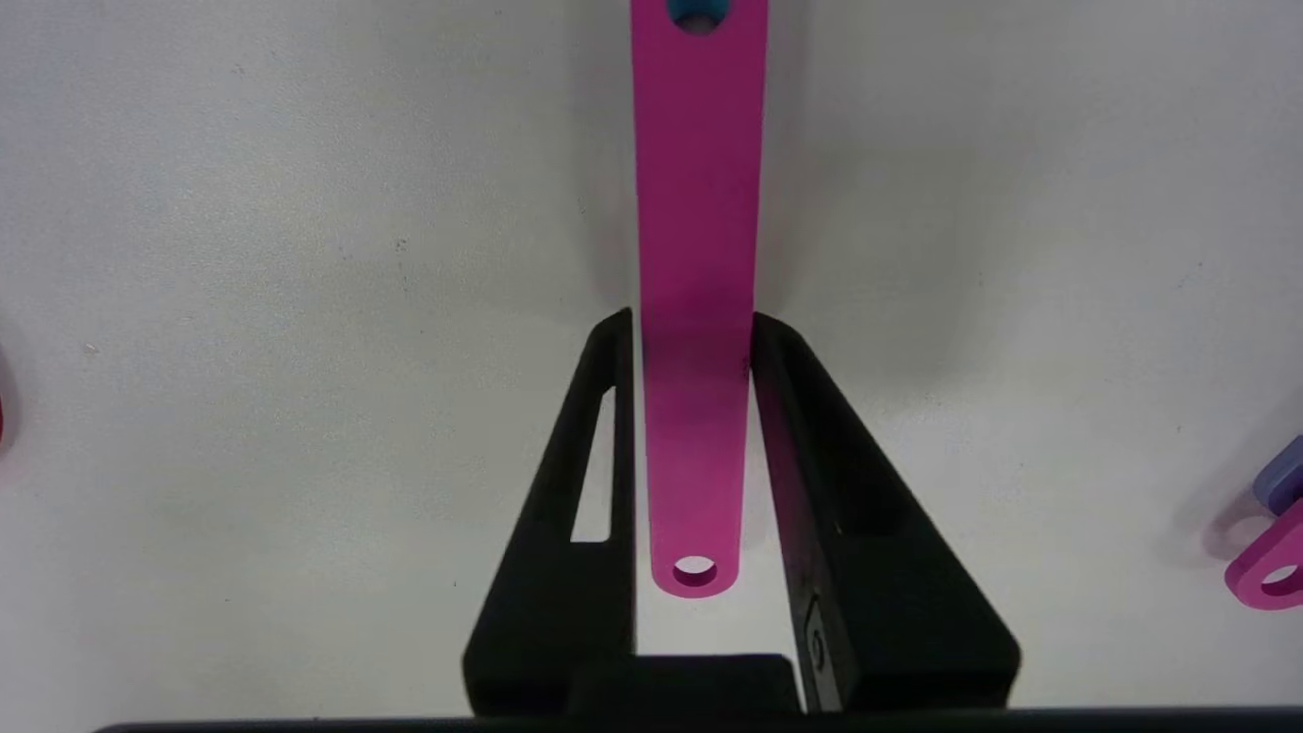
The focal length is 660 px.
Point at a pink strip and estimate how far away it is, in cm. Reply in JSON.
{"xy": [698, 72], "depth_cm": 9.0}
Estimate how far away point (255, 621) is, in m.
0.176
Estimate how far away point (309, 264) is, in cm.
12.4
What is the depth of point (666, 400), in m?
0.117
